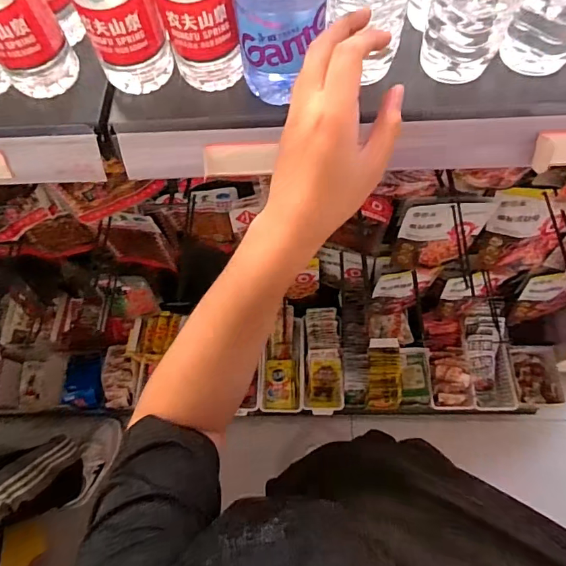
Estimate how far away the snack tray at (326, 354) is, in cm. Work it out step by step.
Edges: (324, 307), (323, 414)
True span: about 32.7 cm
Span in pixels = sqrt((324 - 323)^2 + (414 - 307)^2) = 107 px
Focal length: about 440 px
Depth = focal length * true span / span in pixels = 440 * 32.7 / 107 = 134.5 cm
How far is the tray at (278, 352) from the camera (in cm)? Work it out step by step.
Edges: (285, 304), (283, 413)
True span: about 34.0 cm
Span in pixels = sqrt((285 - 283)^2 + (413 - 304)^2) = 109 px
Depth = focal length * true span / span in pixels = 440 * 34.0 / 109 = 137.2 cm
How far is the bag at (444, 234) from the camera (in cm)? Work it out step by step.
Edges: (392, 263), (495, 203)
True span: about 26.3 cm
Span in pixels = sqrt((495 - 392)^2 + (263 - 203)^2) = 119 px
Depth = focal length * true span / span in pixels = 440 * 26.3 / 119 = 97.2 cm
